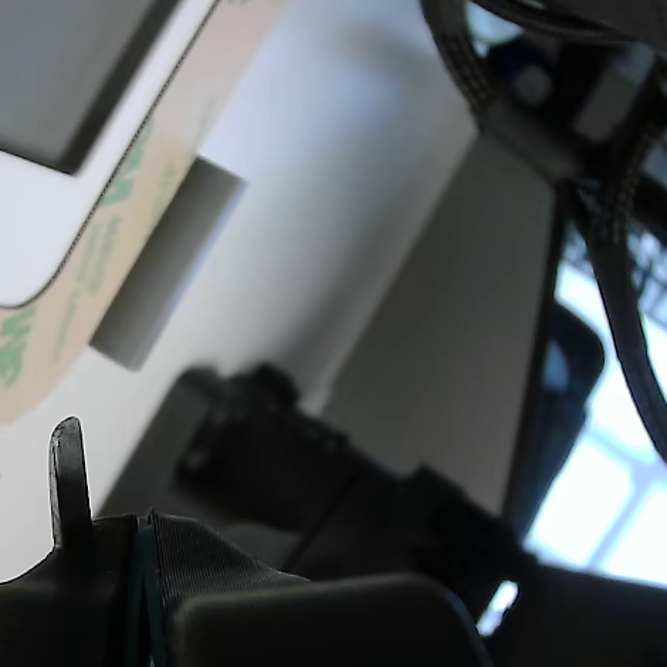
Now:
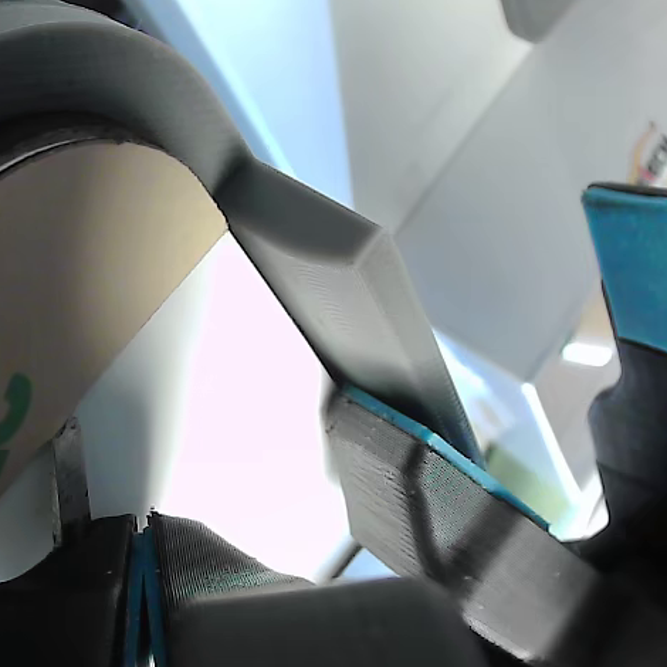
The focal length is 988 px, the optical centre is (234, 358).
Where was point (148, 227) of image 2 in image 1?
out of view
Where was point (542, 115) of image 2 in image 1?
out of view
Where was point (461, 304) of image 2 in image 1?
out of view
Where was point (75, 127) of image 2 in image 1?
out of view
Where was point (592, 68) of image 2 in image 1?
out of view
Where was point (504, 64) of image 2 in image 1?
out of view
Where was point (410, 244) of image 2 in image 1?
out of view
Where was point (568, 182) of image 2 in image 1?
out of view
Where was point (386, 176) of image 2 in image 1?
out of view
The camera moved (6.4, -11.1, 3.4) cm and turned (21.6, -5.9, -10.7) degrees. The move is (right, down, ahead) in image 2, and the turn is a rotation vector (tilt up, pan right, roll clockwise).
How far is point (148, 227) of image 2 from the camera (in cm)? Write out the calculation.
Match in image 1: out of view, so can't triangulate
Depth by eye ≈ 10.2 cm
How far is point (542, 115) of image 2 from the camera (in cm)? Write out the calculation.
Match in image 1: out of view, so can't triangulate
Depth by eye ≈ 32.0 cm
